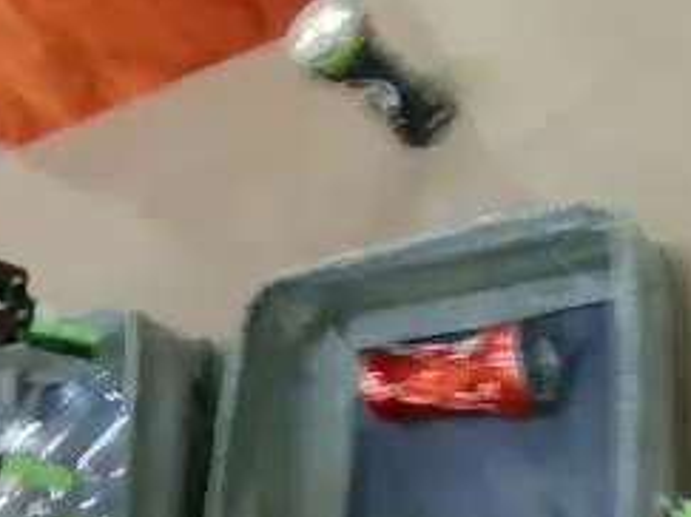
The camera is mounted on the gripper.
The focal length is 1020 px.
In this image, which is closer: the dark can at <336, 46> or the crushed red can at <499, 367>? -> the crushed red can
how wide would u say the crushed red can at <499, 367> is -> 4.4 centimeters
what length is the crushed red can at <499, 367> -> 12.9 centimeters
